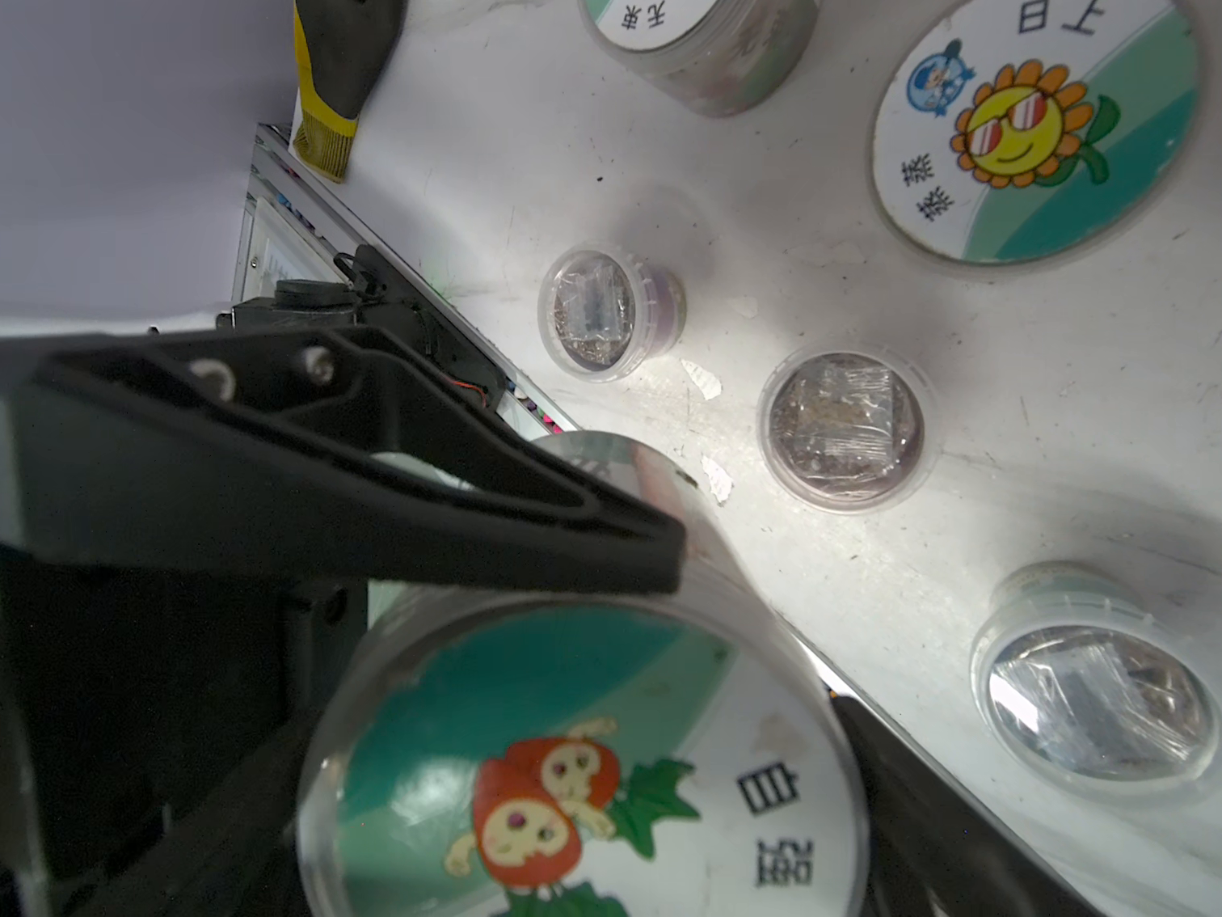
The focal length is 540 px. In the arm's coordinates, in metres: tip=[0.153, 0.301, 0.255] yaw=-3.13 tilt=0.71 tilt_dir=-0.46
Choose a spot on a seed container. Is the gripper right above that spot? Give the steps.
Seed container: pixel (585, 754)
Going straight down, the gripper lands at: (826, 491)
Error right in the image ≈ 0.012 m (measured in the arm's xy plane; from this camera angle, the point appears left of the landing spot)
Error up in the image ≈ 0.011 m (measured in the arm's xy plane; from this camera angle, the point appears below the landing spot)
Image right, in the arm's axes = (cos(yaw), sin(yaw)) = (cos(-3.13), sin(-3.13)) = (-1.000, -0.012)
Image up, in the arm's axes = (-sin(yaw), cos(yaw)) = (0.012, -1.000)
Move = error right × image right + error up × image up = 0.012 × (-1.000, -0.012) + 0.011 × (0.012, -1.000) = (-0.012, -0.011) m
Goal = tip + move = (0.153, 0.301) + (-0.012, -0.011) = (0.141, 0.290) m
Length of the move = √((-0.012)² + (-0.011)²) = 0.016 m
Lined up (within 0.02 m)? 0.016 < 0.02, so yes
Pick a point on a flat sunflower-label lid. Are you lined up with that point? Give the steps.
Flat sunflower-label lid: pixel (1033, 115)
Going straight down, the gripper lands at: (826, 491)
Error right in the image ≈ 0.054 m
Error up in the image ≈ 0.123 m
Image right, in the arm's axes = (cos(yaw), sin(yaw)) = (cos(-3.13), sin(-3.13)) = (-1.000, -0.012)
Image up, in the arm's axes = (-sin(yaw), cos(yaw)) = (0.012, -1.000)
Move = error right × image right + error up × image up = 0.054 × (-1.000, -0.012) + 0.123 × (0.012, -1.000) = (-0.053, -0.124) m
Goal = tip + move = (0.153, 0.301) + (-0.053, -0.124) = (0.100, 0.177) m
Length of the move = √((-0.053)² + (-0.124)²) = 0.135 m
Lined up (within 0.02 m)? 0.135 ≥ 0.02, so no
